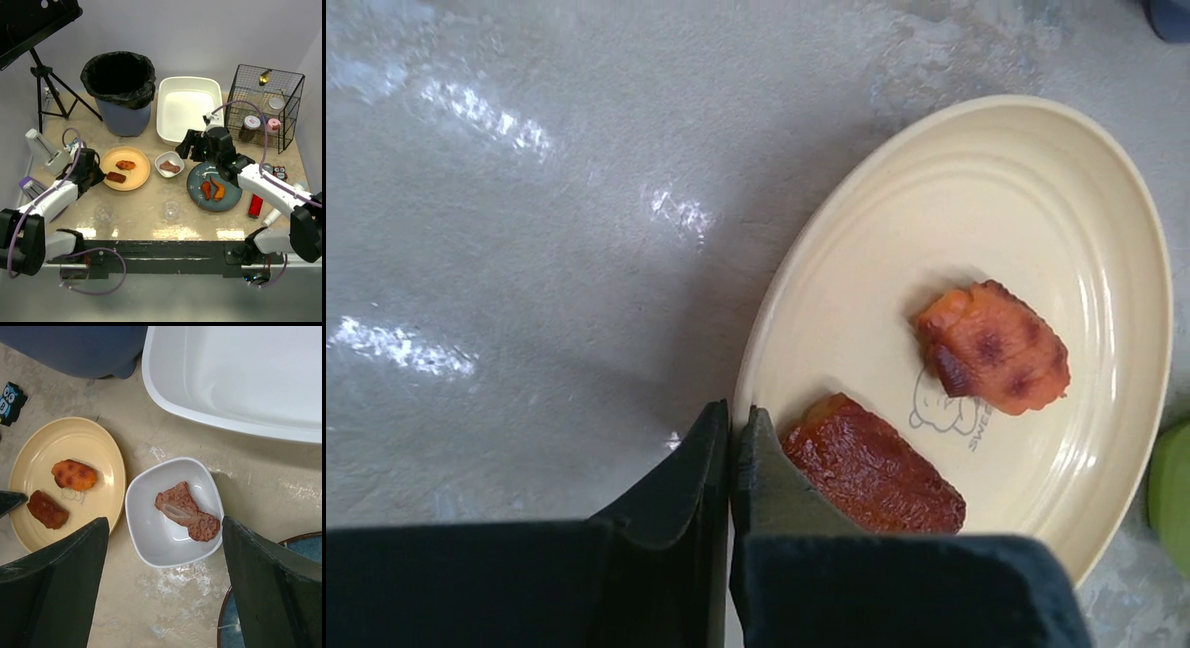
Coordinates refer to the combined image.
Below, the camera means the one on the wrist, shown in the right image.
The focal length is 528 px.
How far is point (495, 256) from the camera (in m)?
0.146
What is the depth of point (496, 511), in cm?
15.8
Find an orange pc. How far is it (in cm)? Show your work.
Pixel: (995, 349)
Opposite edges: (946, 392), (1038, 315)
Size in pixels = √((1038 - 946)² + (392 - 315)²) = 120 px
Real size ≈ 4.3 cm
Depth = focal length × real size / size in pixels = 528 × 4.3 / 120 = 18.9 cm
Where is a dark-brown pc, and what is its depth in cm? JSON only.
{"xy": [873, 467], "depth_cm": 15.8}
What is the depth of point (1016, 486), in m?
0.221
